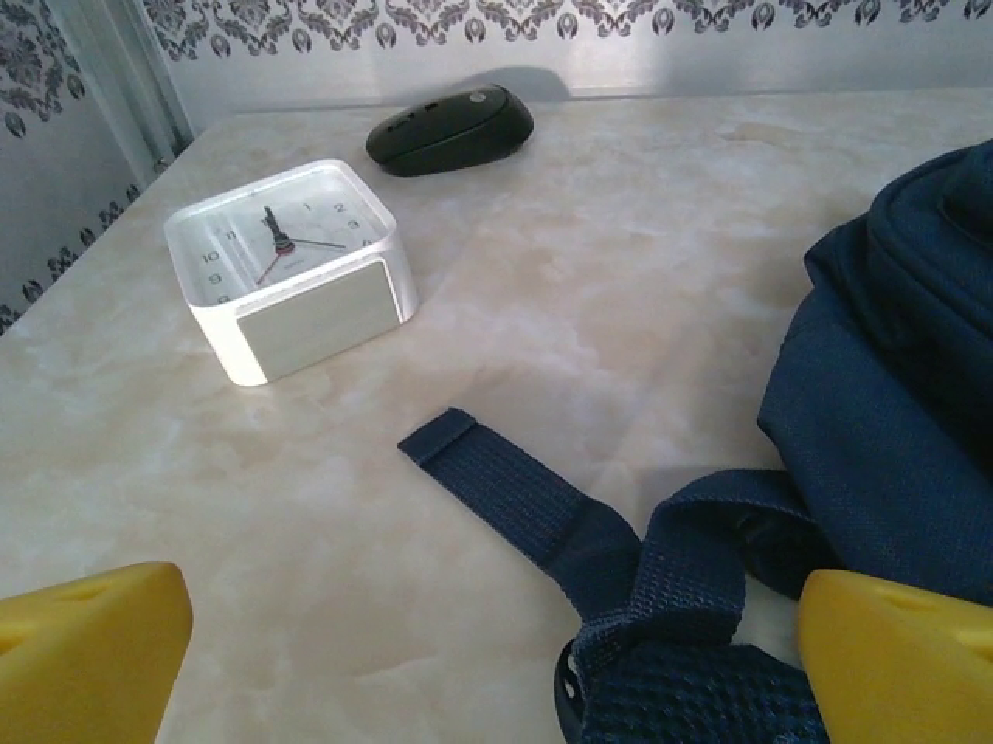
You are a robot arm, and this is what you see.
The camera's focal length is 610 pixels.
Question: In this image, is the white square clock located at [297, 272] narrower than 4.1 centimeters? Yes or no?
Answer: no

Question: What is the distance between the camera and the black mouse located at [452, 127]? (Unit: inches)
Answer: 13.4 inches

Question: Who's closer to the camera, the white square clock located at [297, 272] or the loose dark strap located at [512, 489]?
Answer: the loose dark strap

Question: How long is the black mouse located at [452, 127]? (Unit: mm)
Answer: 98 millimeters

